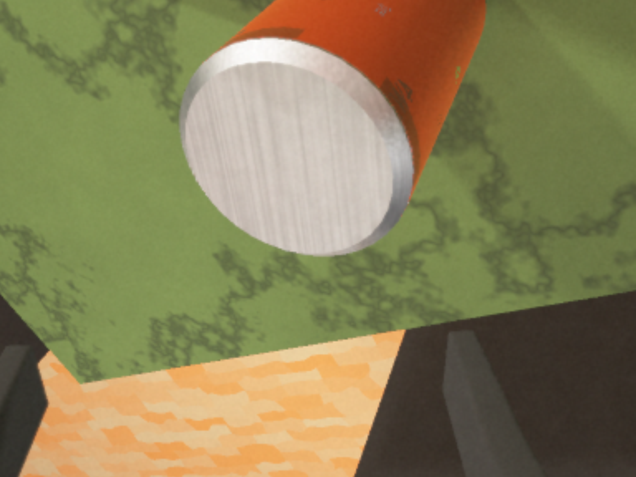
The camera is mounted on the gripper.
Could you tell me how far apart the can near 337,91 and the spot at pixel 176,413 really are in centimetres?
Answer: 180.2 centimetres
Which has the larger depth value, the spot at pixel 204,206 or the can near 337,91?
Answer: the spot at pixel 204,206
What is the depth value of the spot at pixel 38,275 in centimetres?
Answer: 47.0 centimetres
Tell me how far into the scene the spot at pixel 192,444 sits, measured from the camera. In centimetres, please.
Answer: 191.7 centimetres
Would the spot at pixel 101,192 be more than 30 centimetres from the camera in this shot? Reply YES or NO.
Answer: YES
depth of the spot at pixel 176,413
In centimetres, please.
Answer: 184.8 centimetres
